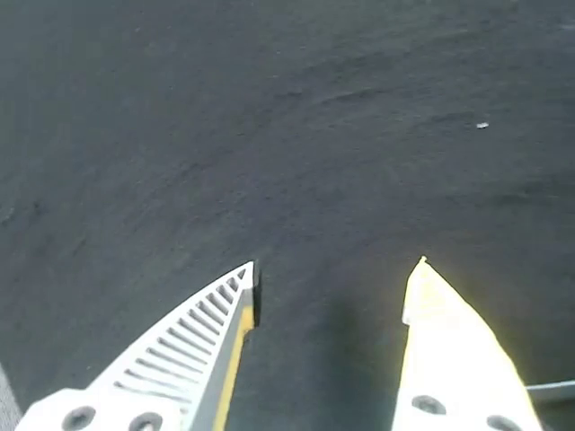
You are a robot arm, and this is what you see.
Measure how much further back the black table cloth at (x=270, y=108) is relative to the surface at (x=299, y=340). Report lengths in cm.
3 cm
Camera-to-surface at (x=353, y=326) range (cm)?
14 cm
In terms of distance to the camera, which is greater: the surface at (x=147, y=274) or the surface at (x=437, y=211)?
The surface at (x=147, y=274)
Given 31 cm, is the surface at (x=348, y=328) nearer the camera than that?
Yep
How far from the camera would you say the surface at (x=331, y=181) is (cm)?
16 cm
At what distance from the camera does the surface at (x=65, y=356) appear (cm)?
17 cm
Q: distance between the surface at (x=348, y=328) and the black table cloth at (x=270, y=108) (cm)?
9 cm
